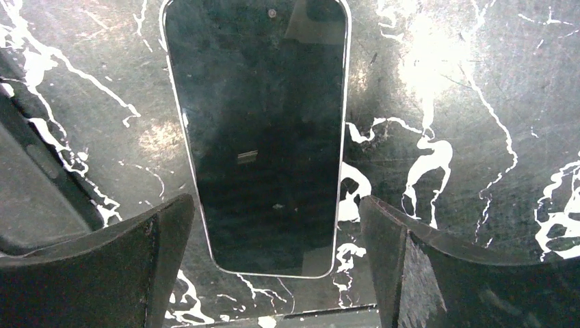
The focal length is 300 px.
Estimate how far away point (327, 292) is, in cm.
19.1
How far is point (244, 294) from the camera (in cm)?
19.8
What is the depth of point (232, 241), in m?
0.169
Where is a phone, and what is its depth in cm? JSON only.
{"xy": [258, 51], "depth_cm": 12.1}
